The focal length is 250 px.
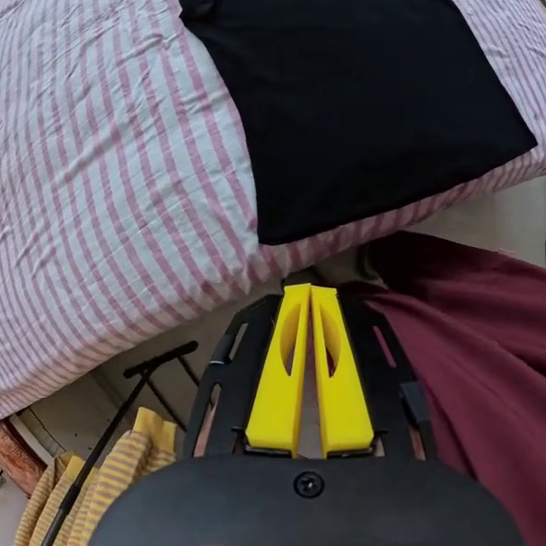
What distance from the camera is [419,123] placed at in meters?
0.34

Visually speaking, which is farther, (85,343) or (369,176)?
(85,343)

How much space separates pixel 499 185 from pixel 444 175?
22.1cm

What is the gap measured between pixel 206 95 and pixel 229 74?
0.165ft

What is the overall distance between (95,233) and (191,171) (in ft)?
0.66

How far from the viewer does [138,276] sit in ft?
1.31

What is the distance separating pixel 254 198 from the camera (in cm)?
38.0

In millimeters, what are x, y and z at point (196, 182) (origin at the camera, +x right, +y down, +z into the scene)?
(-121, -140, 374)

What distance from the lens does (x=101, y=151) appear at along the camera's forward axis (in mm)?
362

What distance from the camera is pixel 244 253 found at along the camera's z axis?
40.4cm

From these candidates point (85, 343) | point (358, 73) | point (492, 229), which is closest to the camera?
point (358, 73)

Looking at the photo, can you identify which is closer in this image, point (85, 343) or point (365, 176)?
point (365, 176)

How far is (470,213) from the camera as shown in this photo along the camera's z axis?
1.04m

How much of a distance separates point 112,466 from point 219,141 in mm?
615

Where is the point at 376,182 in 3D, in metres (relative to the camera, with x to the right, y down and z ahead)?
(0.161, -0.145, 0.365)

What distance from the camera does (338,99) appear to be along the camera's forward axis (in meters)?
0.34

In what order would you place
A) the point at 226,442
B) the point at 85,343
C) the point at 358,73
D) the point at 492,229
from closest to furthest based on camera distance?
the point at 226,442
the point at 358,73
the point at 85,343
the point at 492,229

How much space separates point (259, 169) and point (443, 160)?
0.31 metres

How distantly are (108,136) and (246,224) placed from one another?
0.989ft

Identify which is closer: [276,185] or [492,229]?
[276,185]

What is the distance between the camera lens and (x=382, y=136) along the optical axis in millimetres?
350

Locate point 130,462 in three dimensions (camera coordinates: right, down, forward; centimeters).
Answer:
(-29.2, 36.1, 36.8)

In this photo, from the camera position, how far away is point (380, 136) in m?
0.35
